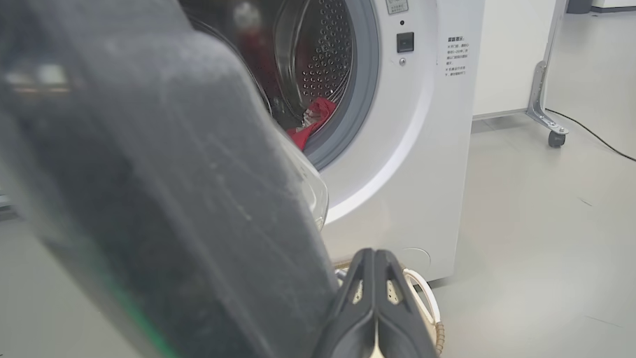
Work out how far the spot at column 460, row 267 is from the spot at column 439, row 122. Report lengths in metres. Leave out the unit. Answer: 0.356
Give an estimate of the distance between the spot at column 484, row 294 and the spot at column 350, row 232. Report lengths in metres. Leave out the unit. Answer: 0.299
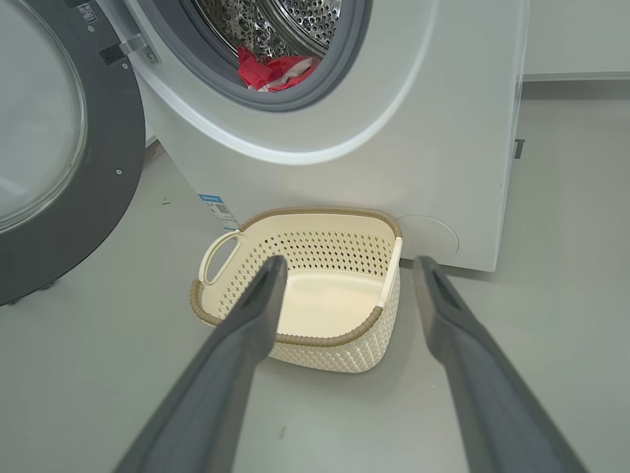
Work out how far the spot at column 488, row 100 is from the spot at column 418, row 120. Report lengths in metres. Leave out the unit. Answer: 0.065
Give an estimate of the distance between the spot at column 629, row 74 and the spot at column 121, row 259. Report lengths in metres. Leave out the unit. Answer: 1.169
